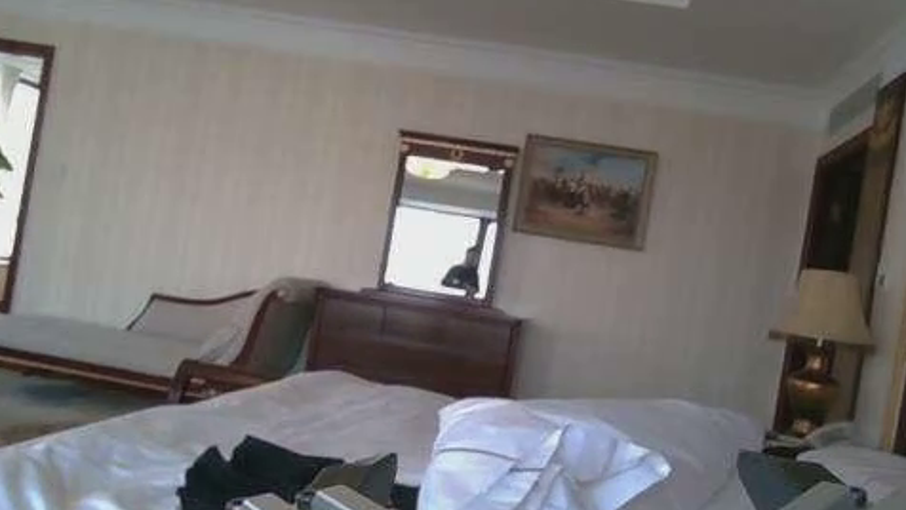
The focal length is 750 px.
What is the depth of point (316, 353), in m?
3.994
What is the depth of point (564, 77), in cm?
438.2
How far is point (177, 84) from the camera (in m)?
4.474
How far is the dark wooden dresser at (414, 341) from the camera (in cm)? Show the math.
Actual size ≈ 107.4 cm
Edge pixels: (315, 323), (514, 359)
Size in pixels = √((514 − 315)² + (359 − 323)²) = 202 px
Distance from the camera = focal length × actual size / size in pixels = 750 × 107.4 / 202 = 398.8 cm
